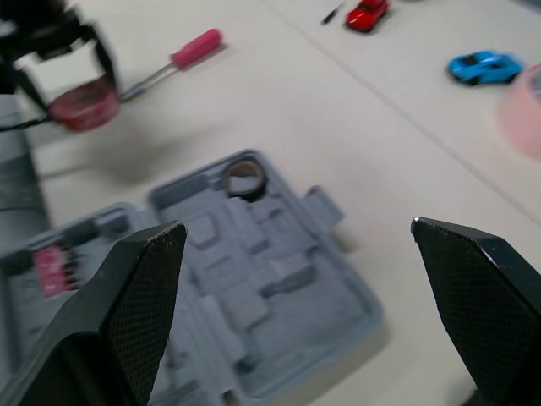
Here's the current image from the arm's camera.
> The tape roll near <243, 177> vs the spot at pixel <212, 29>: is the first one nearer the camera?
yes
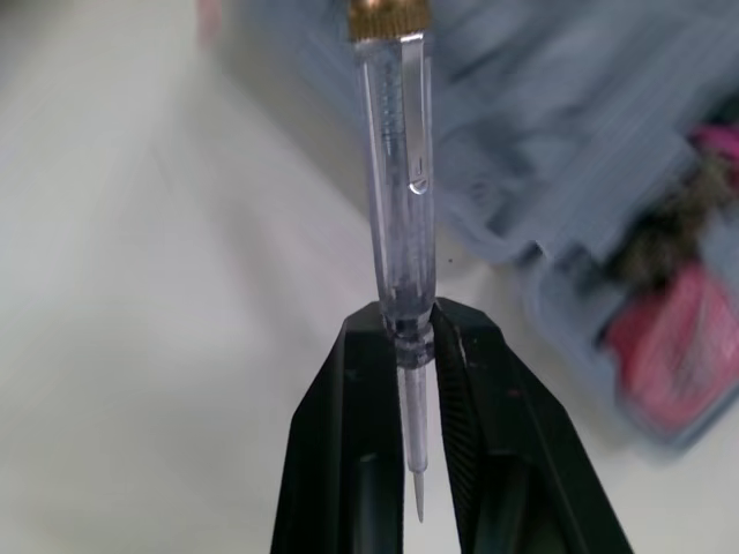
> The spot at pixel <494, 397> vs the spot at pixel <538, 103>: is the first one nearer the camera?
yes
